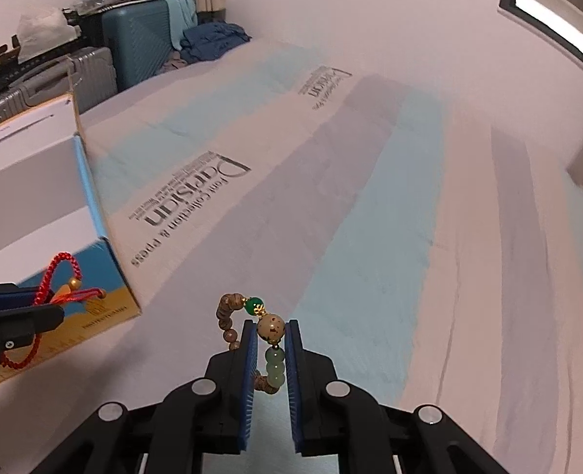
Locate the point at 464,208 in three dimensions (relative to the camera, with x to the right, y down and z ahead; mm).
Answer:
(341, -61, 518)

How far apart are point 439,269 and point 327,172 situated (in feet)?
0.819

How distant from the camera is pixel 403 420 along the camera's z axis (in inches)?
2.71

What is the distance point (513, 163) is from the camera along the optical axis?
2.198 ft

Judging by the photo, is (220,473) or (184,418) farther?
(220,473)

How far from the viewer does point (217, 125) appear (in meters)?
0.586

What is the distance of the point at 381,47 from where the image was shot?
2.704 feet

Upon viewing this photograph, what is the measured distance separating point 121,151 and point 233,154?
0.221 metres

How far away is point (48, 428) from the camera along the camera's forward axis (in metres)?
0.173

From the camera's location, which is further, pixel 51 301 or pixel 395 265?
pixel 395 265

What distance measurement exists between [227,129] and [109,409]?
587 millimetres

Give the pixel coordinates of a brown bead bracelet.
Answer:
(273, 323)

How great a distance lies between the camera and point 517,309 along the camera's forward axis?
1.215 ft

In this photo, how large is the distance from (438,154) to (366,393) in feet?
2.266

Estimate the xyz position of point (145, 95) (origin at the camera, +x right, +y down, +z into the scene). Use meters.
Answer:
(-0.381, -0.387, 0.670)

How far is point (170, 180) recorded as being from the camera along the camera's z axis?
1.466ft

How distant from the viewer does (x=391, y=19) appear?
743 millimetres
